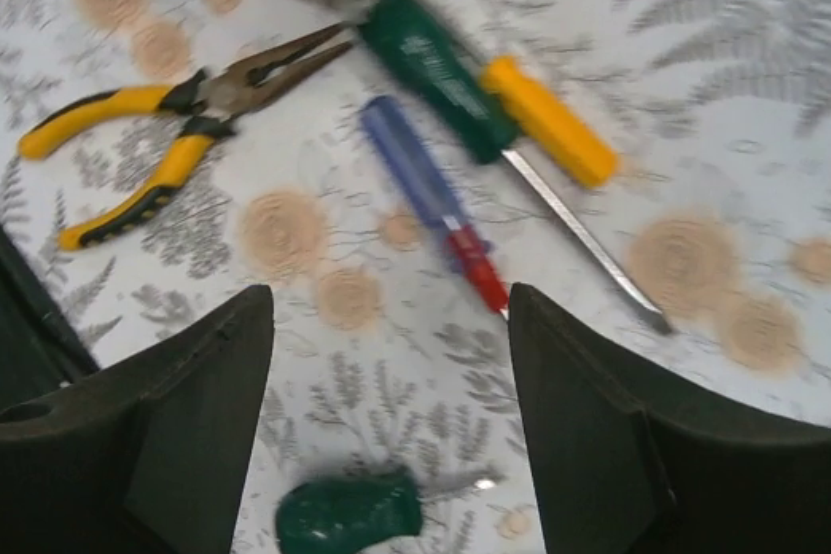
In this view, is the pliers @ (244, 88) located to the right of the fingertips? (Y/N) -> N
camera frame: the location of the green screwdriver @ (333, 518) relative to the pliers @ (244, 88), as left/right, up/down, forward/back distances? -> right by 42 millimetres, down by 177 millimetres and back by 29 millimetres
